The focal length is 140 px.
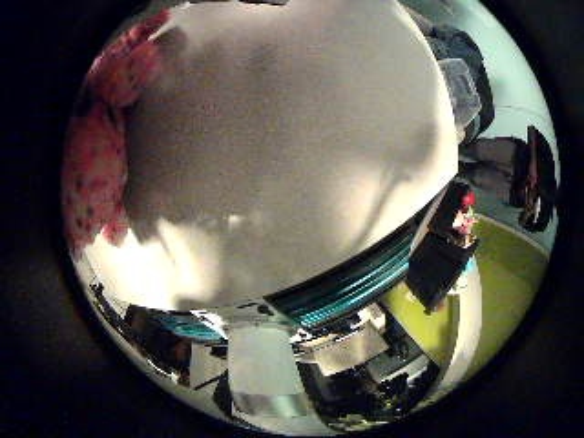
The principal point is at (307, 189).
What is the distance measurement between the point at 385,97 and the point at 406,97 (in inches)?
1.07

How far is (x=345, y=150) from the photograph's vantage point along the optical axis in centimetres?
8.3

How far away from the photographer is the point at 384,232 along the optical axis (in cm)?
11.0

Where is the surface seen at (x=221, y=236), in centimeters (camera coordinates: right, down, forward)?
(-5.4, 3.1, 7.3)

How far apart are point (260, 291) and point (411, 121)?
0.621 ft

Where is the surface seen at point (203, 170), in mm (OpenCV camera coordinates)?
(-58, -8, 63)

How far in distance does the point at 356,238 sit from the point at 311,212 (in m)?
0.047

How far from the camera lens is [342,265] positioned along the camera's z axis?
161mm

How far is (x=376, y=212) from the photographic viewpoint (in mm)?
101

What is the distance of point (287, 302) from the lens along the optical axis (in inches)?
6.04

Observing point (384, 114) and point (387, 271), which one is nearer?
point (384, 114)

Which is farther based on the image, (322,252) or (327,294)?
(327,294)

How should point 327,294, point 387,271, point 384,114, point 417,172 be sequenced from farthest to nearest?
point 387,271, point 327,294, point 417,172, point 384,114

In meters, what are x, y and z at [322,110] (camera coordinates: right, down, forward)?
(0.007, -0.044, 0.073)

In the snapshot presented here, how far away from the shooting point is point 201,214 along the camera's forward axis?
0.219 ft

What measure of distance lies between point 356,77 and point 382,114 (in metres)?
0.031

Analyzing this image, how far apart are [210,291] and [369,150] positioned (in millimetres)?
165

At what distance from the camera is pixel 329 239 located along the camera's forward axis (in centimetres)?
9.4

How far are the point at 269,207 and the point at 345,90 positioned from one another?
86mm

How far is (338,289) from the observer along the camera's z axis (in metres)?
0.172

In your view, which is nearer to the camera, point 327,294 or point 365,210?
point 365,210

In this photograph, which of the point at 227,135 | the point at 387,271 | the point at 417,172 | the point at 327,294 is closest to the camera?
the point at 227,135

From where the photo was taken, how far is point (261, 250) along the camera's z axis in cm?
8.2
